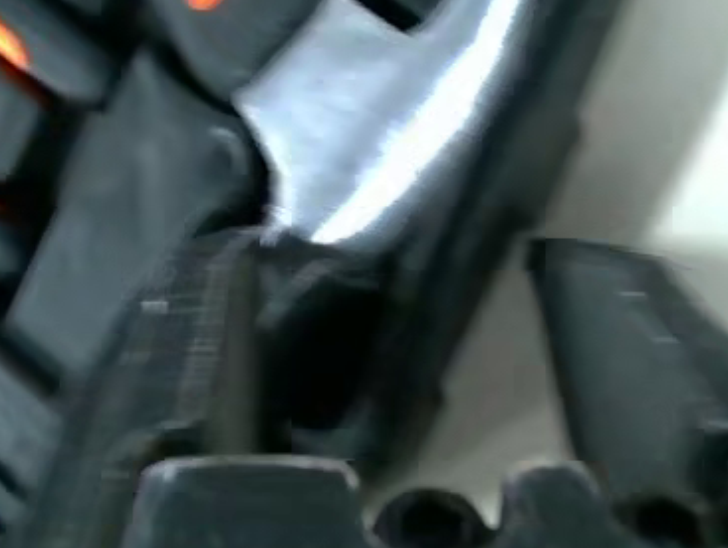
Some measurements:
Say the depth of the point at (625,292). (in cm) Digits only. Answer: 8.8
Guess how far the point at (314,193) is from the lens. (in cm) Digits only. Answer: 10.8
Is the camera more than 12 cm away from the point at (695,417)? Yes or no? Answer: no
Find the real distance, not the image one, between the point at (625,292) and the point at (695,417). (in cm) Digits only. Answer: 2.1
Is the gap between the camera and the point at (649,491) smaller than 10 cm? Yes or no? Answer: yes
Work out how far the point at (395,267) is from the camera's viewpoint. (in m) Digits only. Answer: 0.105
